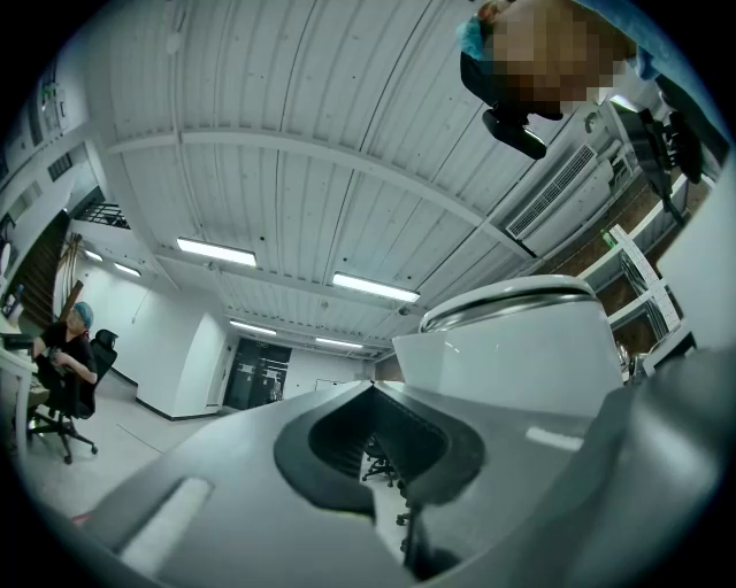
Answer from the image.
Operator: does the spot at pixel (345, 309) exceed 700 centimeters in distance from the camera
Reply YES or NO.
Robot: NO
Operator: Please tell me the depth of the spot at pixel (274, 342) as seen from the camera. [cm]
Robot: 486.1 centimeters
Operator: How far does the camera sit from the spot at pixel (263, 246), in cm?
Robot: 213.7 centimeters
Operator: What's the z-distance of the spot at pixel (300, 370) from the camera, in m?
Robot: 4.642 meters
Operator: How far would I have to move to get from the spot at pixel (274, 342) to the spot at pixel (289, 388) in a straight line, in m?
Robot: 1.480 meters
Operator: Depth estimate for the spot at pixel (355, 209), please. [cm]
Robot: 172.5 centimeters
